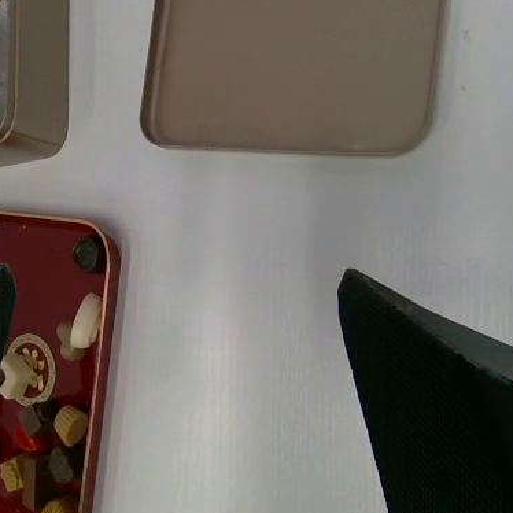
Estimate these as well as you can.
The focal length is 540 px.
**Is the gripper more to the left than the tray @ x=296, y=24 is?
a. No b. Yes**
b

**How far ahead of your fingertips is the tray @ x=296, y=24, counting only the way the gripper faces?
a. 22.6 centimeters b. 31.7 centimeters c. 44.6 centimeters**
a

